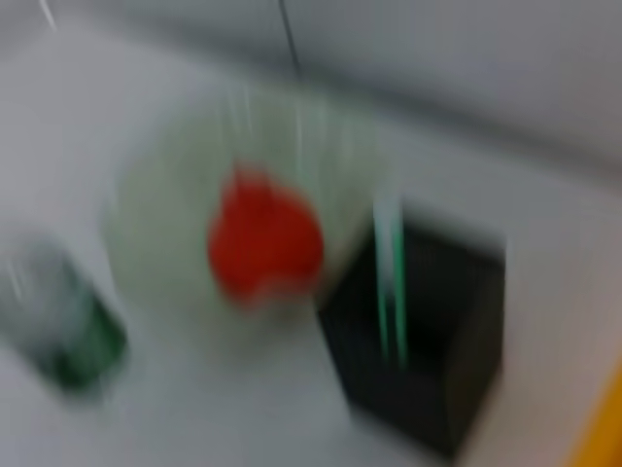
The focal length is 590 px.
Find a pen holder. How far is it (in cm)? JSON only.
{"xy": [431, 399], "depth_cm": 30.2}
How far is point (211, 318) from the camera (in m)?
0.464
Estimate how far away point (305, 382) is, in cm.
41.1
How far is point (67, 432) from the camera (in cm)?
42.9
